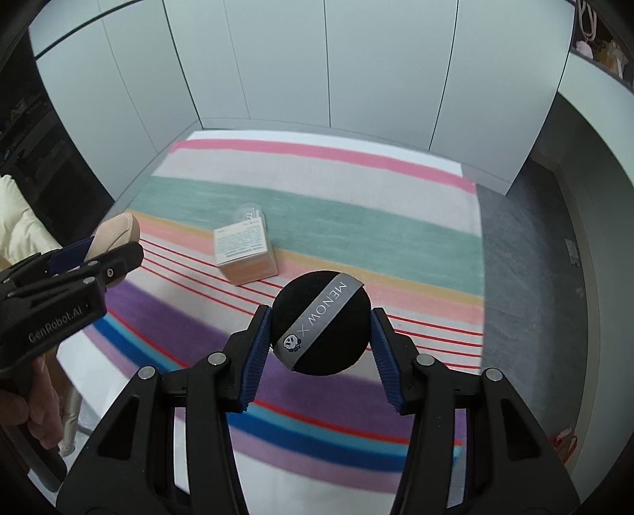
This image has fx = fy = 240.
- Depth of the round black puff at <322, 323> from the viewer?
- In camera coordinates, the round black puff at <322, 323> has a depth of 4.4 inches.
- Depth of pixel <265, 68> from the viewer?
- In camera coordinates, pixel <265, 68> has a depth of 34.8 inches.
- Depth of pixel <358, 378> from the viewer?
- In camera coordinates, pixel <358, 378> has a depth of 7.8 inches.
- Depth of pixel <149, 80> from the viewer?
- In camera coordinates, pixel <149, 80> has a depth of 32.4 inches.
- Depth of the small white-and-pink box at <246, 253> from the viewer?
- In camera coordinates, the small white-and-pink box at <246, 253> has a depth of 8.5 inches.
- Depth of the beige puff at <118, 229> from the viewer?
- In camera coordinates, the beige puff at <118, 229> has a depth of 5.5 inches.
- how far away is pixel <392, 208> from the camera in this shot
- The distance from the camera to pixel <392, 208> is 11.8 inches.
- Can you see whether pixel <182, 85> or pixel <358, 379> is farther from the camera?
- For pixel <182, 85> versus pixel <358, 379>, the deeper object is pixel <182, 85>.
